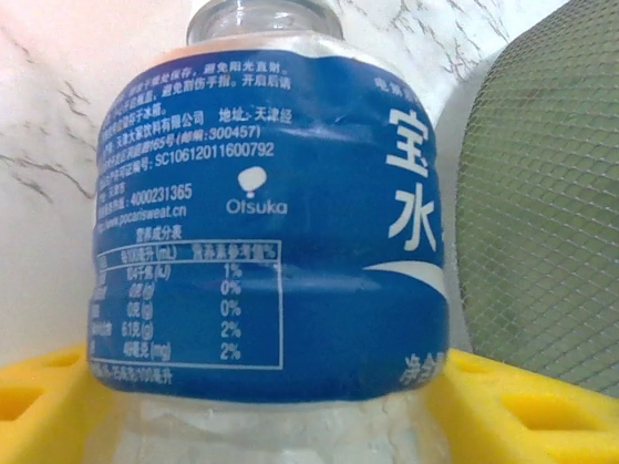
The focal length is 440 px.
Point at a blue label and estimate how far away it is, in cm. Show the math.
Location: (270, 250)
Opposite edges: (266, 401), (278, 51)
Size in the image = √((278 − 266)² + (401 − 51)²) = 350 px
Physical size ≈ 5.3 cm
Depth = focal length × physical size ÷ size in the image = 440 × 5.3 ÷ 350 = 6.7 cm
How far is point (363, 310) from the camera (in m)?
0.06
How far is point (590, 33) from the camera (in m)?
0.11
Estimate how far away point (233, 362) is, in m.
0.06
